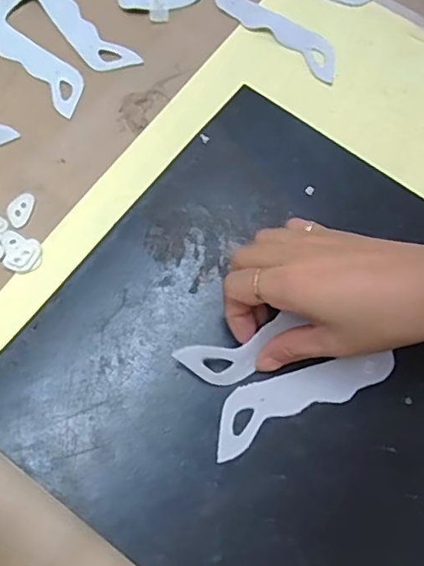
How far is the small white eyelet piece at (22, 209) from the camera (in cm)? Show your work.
Endpoints: (21, 194), (21, 228)
True size ≈ 2.5 cm
Size in pixels = 228 − 194 = 34 px
Focal length ≈ 540 px
Distance from the camera = focal length × true size / size in pixels = 540 × 2.5 / 34 = 39.7 cm
